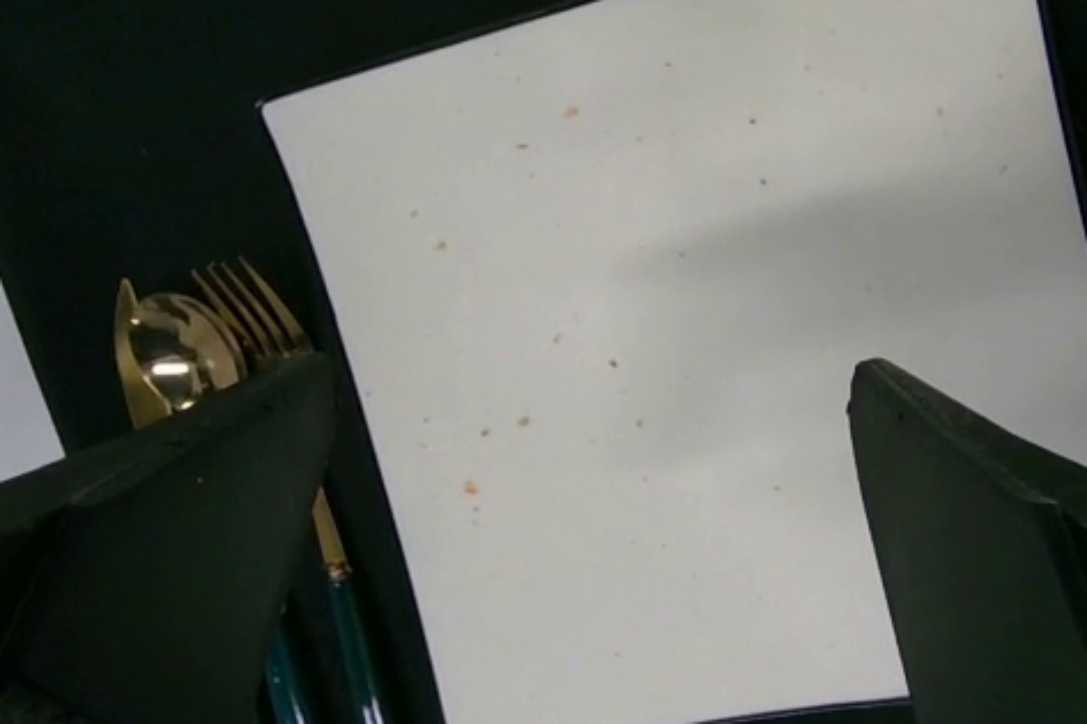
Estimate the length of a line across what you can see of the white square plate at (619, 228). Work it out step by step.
Physical span: about 21.0 cm
Edge pixels: (380, 456), (1083, 247)
Apparent span = sqrt((1083 - 380)^2 + (456 - 247)^2) = 733 px
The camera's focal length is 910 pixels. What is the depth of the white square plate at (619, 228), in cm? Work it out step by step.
Distance = focal length * physical span / apparent span = 910 * 21.0 / 733 = 26.1 cm
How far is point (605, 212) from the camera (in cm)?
26.0
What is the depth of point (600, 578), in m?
0.272
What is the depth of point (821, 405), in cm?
25.5
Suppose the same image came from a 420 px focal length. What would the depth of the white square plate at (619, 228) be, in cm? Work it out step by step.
Distance = focal length * physical span / apparent span = 420 * 21.0 / 733 = 12.0 cm
